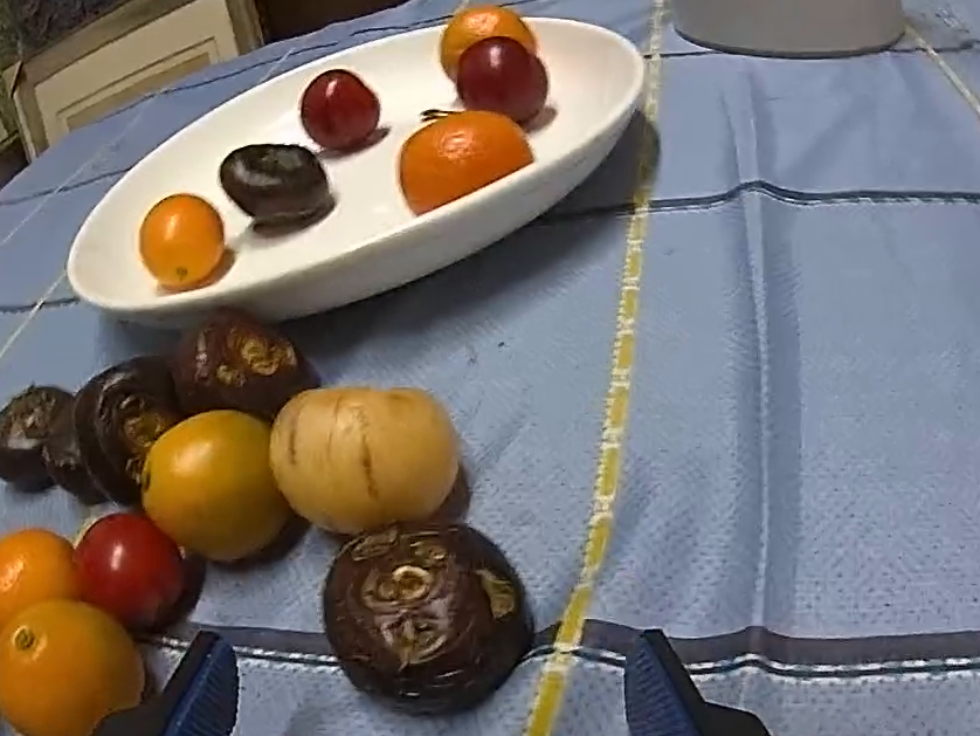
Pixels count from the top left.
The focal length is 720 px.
| sensor-to-dark round fruit seen at 426,610 distance | 13.1 cm. |
| estimated width of the dark round fruit seen at 426,610 | 3.9 cm. |
| which farther the white plate seen at 360,250 vs the large orange seen at 29,568 | The white plate. |
